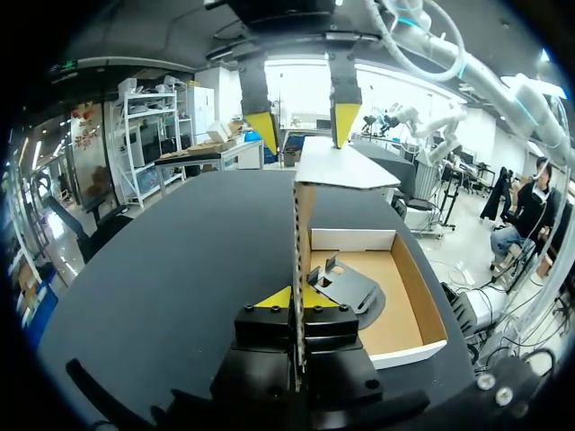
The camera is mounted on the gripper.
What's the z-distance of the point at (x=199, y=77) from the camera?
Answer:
That's 311.5 centimetres.
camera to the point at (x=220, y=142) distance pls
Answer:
Approximately 138.9 centimetres.
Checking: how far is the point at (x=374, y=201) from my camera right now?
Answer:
The point at (x=374, y=201) sits about 49.0 centimetres away.
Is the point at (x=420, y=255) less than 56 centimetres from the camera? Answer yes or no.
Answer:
Yes.
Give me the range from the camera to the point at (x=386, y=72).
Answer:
The point at (x=386, y=72) sits about 300.6 centimetres away.
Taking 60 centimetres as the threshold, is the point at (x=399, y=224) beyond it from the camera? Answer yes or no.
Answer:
No.
